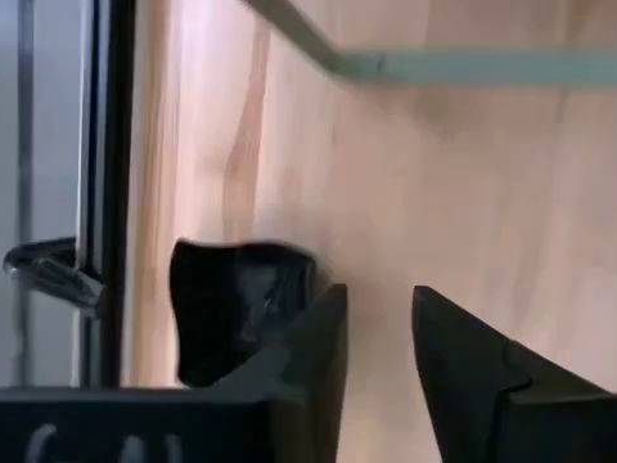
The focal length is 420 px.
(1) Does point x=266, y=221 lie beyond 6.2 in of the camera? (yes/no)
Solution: Yes.
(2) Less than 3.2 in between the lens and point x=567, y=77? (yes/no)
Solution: No.
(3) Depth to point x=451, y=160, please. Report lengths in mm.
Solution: Approx. 205 mm.
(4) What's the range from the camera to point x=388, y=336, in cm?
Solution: Approx. 22.4 cm.
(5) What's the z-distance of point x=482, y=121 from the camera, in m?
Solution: Approx. 0.198 m.
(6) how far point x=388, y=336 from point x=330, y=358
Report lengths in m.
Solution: Approx. 0.164 m.
